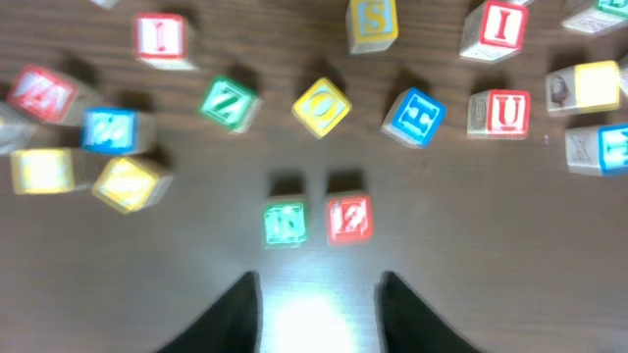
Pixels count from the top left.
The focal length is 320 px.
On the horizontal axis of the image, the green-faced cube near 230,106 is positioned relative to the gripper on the left.
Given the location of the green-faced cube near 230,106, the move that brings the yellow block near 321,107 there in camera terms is 0.063 meters to the left, 0.000 meters up and 0.002 meters back.
